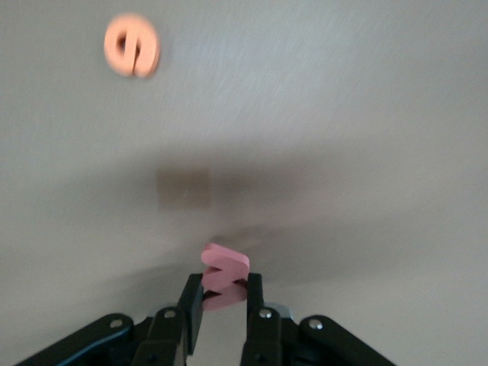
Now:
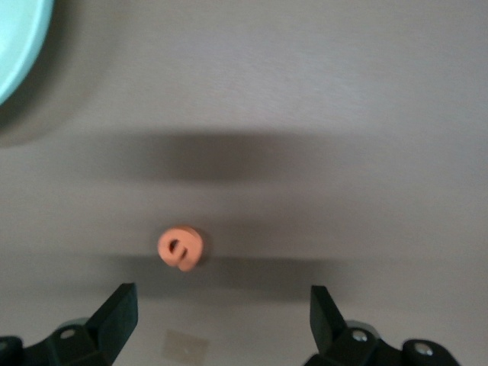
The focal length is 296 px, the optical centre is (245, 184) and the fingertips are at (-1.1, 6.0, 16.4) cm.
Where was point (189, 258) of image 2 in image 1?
[145, 54]
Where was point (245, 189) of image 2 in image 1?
out of view
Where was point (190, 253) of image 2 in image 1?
[146, 45]
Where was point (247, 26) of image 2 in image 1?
out of view
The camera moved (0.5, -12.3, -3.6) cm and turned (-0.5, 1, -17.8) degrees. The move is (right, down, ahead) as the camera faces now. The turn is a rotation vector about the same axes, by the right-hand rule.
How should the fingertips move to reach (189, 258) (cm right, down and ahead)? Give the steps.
Same point in image 1: (145, 54)
Lens distortion: small
With the camera's turn undone = (145, 54) rotated by (0.5, -1, 17.8) degrees = (184, 25)
Disparity in y = 25 − 258 = -233 px
Pixels from centre = 25 − 184 = -159 px
Depth = (focal length × move down − pixels from centre × move ahead) / disparity = (296 × (-12.3) − (-159) × (-3.6)) / (-233) = (-3640.8 − 572.4) / (-233) = -4213.2 / (-233) = 18.1 cm
Right of the camera = (x − centre x) × depth / focal length = (189 − 245) × 18.1 / 296 = -3.4 cm
Down from the camera = (y − centre y) × depth / focal length = (258 − 184) × 18.1 / 296 = 4.5 cm
From the fingertips = (right, down, depth) − fingertips = (-3.4, 4.5, 18.1) − (-1.1, 6.0, 16.4) = (-2.3, -1.5, 1.7) cm
Would closing now pinch that exact spot? no
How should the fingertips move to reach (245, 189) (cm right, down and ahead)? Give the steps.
Same point in image 1: out of view, so can't triangulate
Depth ≈ 17.9 cm
Right of the camera = (x − centre x) × depth / focal length = (245 − 245) × 17.9 / 296 = 0.0 cm
Down from the camera = (y − centre y) × depth / focal length = (189 − 184) × 17.9 / 296 = 0.3 cm
From the fingertips = (right, down, depth) − fingertips = (0.0, 0.3, 17.9) − (-1.1, 6.0, 16.4) = (1.1, -5.7, 1.5) cm
Would closing now pinch that exact spot? no
